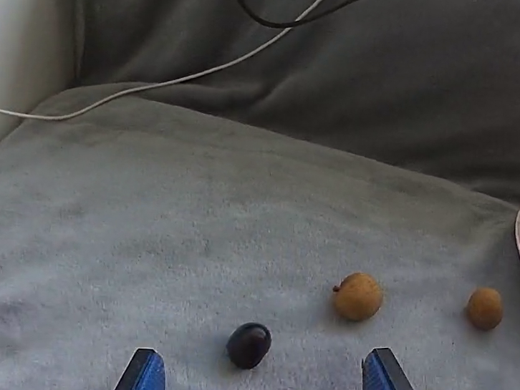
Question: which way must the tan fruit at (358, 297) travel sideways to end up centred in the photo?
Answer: left

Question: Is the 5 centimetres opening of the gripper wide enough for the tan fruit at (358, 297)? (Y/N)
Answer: Y

